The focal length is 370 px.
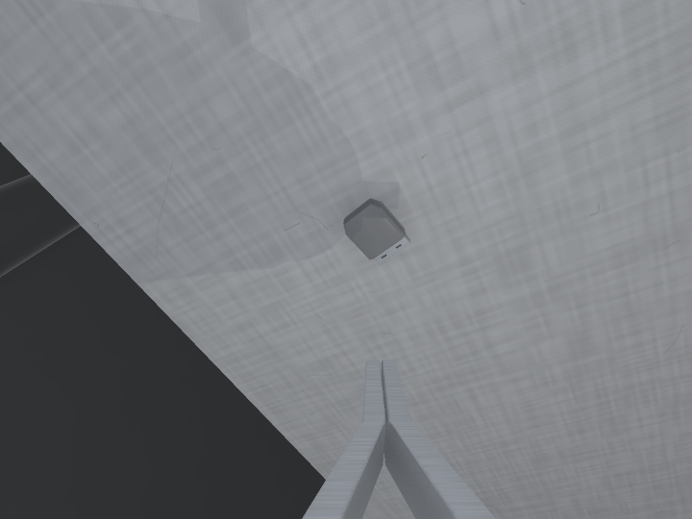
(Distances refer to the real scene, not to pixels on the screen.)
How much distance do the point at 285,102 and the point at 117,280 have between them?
1.947 ft

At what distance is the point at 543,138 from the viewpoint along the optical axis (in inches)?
7.92

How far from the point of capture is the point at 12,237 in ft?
1.395

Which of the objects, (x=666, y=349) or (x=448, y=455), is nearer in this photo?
(x=666, y=349)

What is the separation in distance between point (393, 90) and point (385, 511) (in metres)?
0.437

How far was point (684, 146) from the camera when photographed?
0.199 m

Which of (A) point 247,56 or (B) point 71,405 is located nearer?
(A) point 247,56

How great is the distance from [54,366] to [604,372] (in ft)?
2.113

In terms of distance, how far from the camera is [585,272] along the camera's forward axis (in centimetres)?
24.3

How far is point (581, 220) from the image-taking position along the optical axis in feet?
0.736

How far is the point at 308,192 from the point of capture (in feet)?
0.737

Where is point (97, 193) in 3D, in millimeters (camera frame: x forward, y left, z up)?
(233, 158, 42)

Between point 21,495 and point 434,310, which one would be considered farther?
point 21,495

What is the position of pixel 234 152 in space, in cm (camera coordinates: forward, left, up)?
(21.4, 6.6, 6.3)

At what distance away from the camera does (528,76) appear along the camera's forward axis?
18.6 centimetres

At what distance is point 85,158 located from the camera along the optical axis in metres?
0.221

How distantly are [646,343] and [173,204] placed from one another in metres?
0.348
